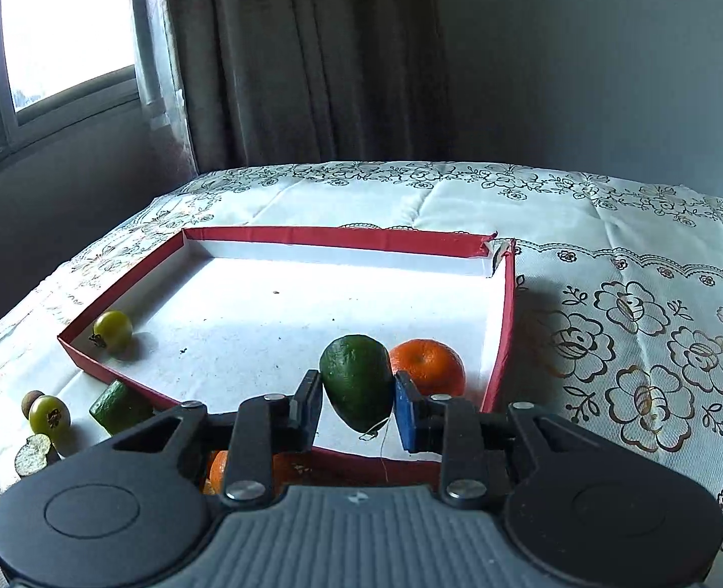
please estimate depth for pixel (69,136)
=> Its depth is about 61.1 centimetres.
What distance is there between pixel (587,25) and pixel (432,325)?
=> Around 101.3 centimetres, point to point.
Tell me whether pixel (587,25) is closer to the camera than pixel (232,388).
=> Nope
